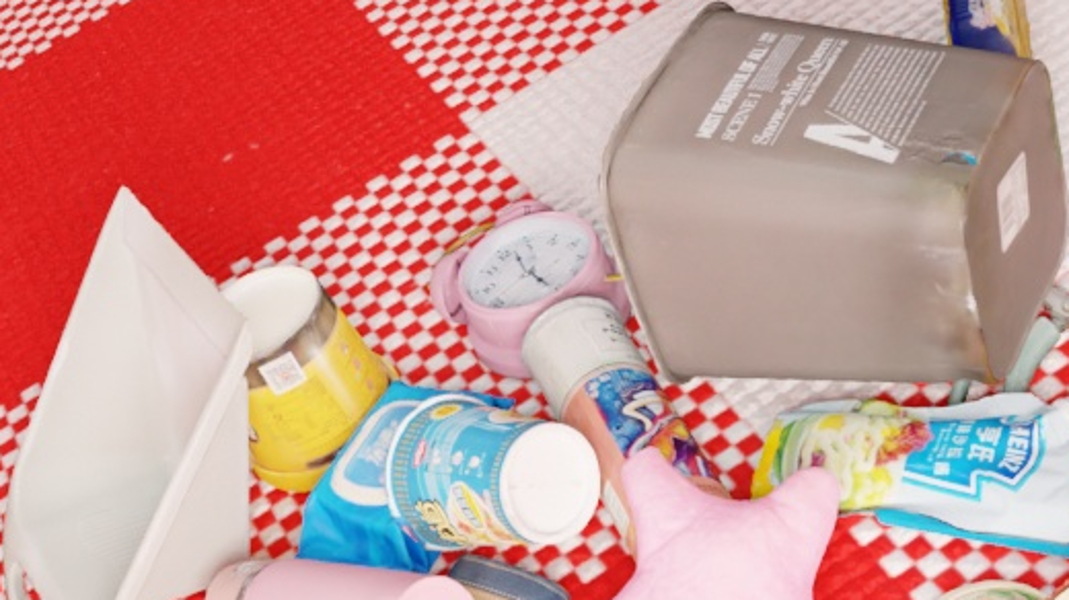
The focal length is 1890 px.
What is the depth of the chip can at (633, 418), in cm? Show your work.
Opposite edges: (589, 295), (711, 494)
Actual size parallel to the image plane ~ 14.2 cm
Size in the image = sqrt((711 - 589)**2 + (494 - 295)**2) = 233 px
Distance from the camera = focal length * actual size / size in the image = 1890 * 14.2 / 233 = 115.2 cm
